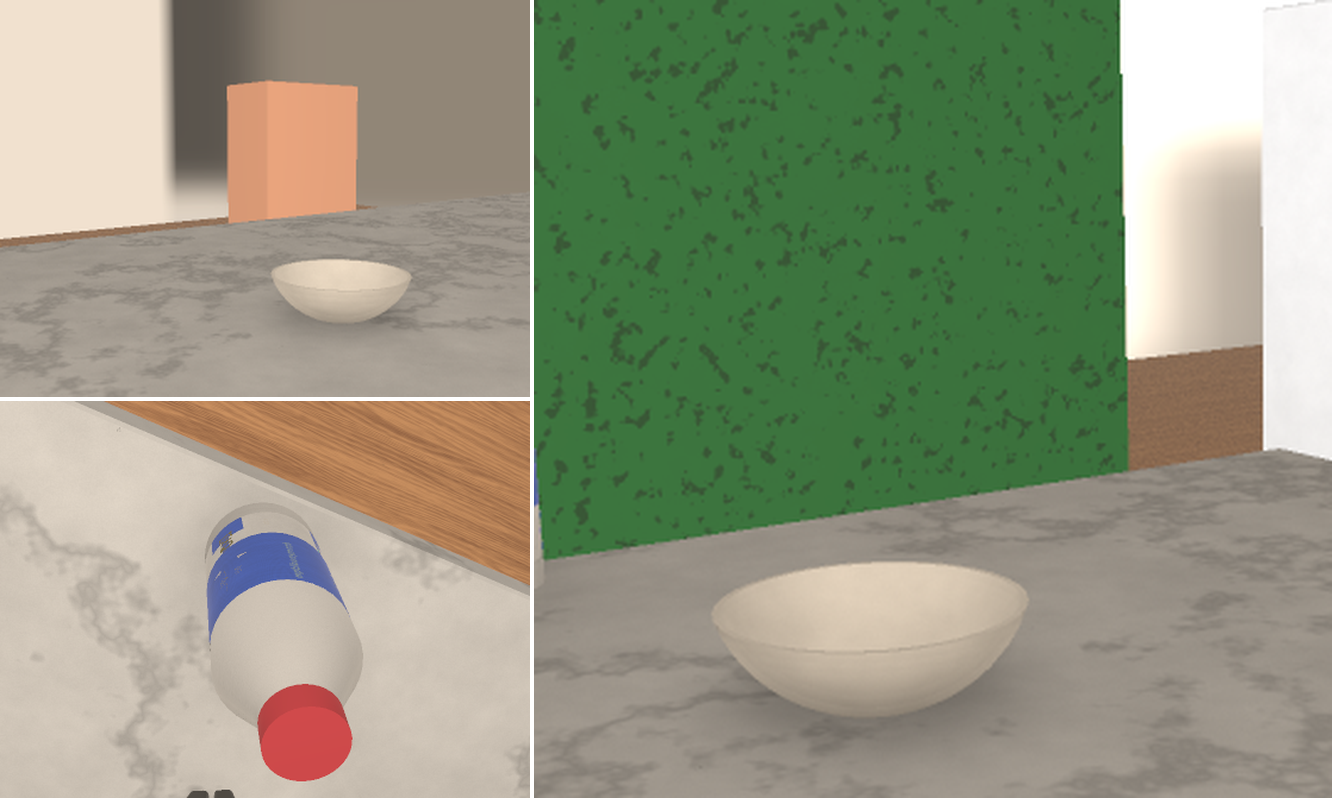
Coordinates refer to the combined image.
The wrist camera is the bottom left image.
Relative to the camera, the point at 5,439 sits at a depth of 13.0 inches.
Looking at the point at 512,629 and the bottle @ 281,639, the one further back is the point at 512,629.
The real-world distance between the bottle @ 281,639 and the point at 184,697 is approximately 6.7 inches.
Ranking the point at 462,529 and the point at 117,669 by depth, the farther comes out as the point at 462,529.
